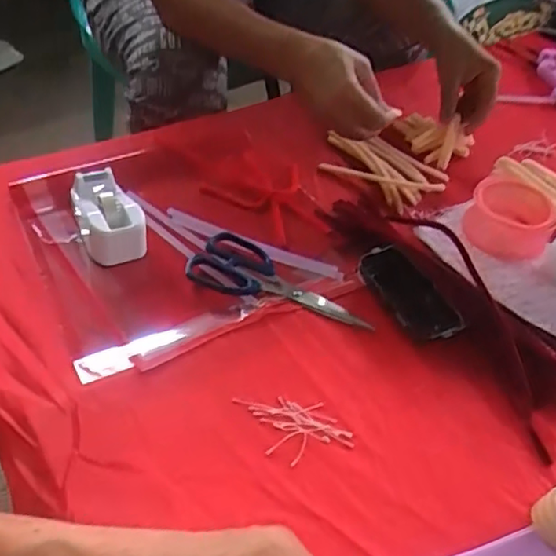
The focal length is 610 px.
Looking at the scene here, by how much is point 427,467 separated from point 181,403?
0.195 meters

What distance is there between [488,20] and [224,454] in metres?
1.004

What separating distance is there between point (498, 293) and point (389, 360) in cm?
15.0

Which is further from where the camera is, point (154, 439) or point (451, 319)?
point (451, 319)

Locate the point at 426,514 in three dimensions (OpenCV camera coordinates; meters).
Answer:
(0.108, 0.173, 0.447)

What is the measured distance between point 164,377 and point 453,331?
247 mm

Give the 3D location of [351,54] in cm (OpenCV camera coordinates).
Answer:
(7.6, -23.2, 63.9)

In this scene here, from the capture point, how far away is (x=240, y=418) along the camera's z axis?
473mm

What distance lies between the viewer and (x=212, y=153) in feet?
2.240

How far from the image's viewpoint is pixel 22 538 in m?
0.241

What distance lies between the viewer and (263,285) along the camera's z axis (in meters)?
0.568

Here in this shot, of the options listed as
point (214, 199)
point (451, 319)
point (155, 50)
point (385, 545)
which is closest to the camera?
point (385, 545)

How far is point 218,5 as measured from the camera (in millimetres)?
701

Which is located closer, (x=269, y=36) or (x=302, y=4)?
(x=269, y=36)

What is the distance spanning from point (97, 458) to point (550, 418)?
13.96 inches

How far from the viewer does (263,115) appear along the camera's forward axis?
0.786 metres

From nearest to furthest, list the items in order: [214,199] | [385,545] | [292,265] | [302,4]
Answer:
1. [385,545]
2. [292,265]
3. [214,199]
4. [302,4]

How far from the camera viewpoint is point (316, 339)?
532 millimetres

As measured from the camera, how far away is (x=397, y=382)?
1.690 ft

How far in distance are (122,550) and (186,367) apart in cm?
26.2

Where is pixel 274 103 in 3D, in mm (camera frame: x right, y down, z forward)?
(-5, -228, 801)

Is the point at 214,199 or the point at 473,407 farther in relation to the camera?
the point at 214,199

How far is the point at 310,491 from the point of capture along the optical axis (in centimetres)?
44.6
